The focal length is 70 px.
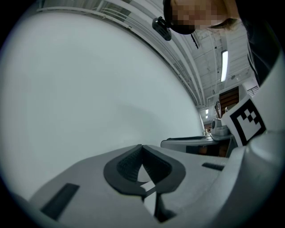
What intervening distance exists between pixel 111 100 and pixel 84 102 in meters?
0.082

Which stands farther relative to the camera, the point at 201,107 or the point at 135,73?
the point at 201,107

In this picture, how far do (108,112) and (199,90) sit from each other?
8.394 feet

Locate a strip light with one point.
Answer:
(224, 66)

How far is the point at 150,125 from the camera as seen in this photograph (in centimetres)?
30.2

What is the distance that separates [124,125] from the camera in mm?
216

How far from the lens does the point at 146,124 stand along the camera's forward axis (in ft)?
0.941

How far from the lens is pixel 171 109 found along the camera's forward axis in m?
0.508

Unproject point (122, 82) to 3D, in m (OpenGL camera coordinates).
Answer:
(-0.083, 0.131, -0.257)

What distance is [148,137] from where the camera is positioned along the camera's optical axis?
274mm

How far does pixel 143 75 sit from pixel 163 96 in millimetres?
207

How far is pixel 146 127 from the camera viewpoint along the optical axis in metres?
0.278

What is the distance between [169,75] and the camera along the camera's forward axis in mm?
844

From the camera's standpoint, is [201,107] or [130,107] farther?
[201,107]

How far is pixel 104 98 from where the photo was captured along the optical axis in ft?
0.626

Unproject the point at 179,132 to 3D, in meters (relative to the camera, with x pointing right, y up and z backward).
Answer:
(0.308, -0.156, -0.509)

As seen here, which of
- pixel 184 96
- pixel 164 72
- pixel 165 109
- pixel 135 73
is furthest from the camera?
pixel 184 96

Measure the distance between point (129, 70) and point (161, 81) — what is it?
1.143ft
